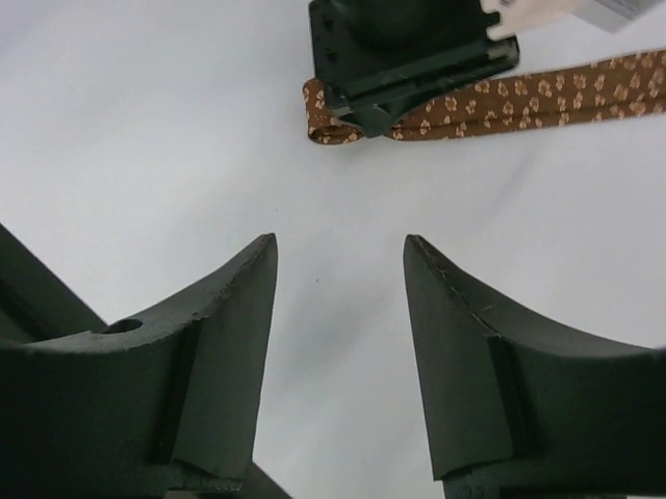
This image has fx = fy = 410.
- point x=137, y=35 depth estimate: 35.5 cm
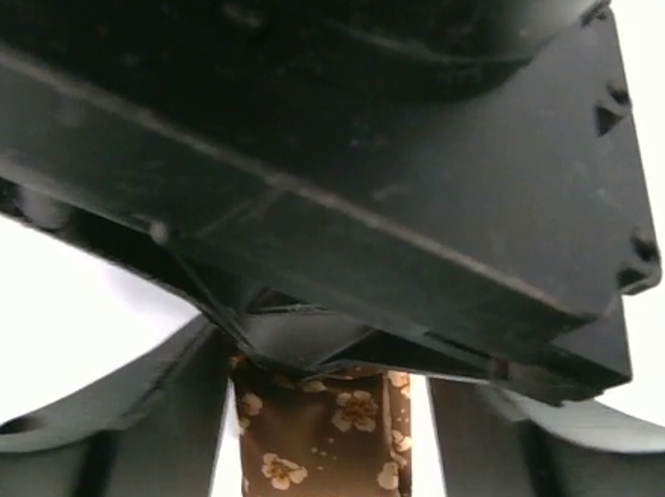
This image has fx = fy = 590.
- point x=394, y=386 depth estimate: 14.4 cm
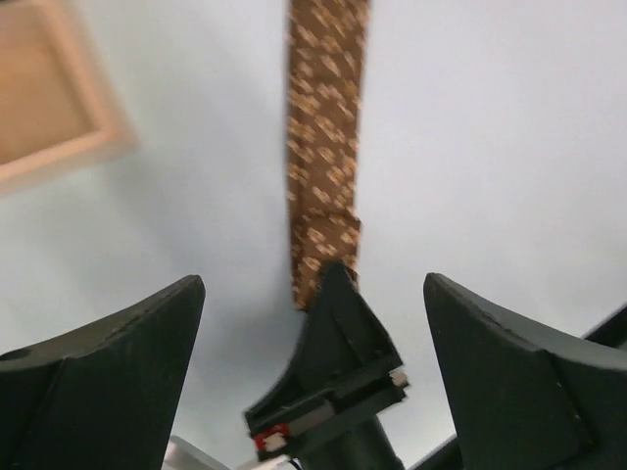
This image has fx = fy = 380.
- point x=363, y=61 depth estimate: 28.8 cm
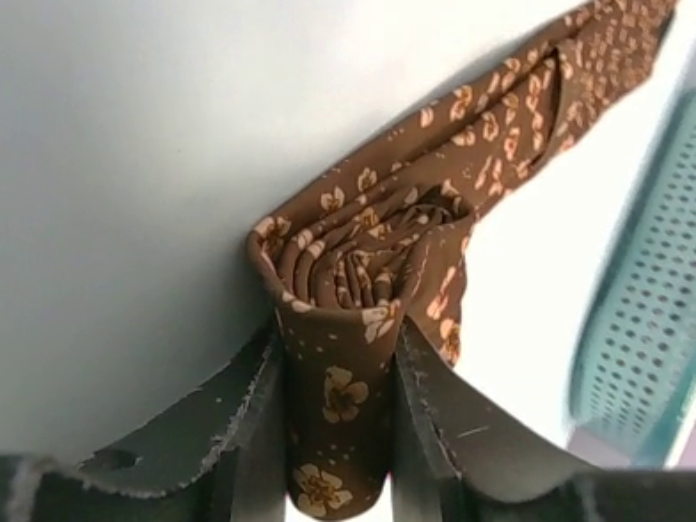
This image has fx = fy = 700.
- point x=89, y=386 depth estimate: 11.2 cm
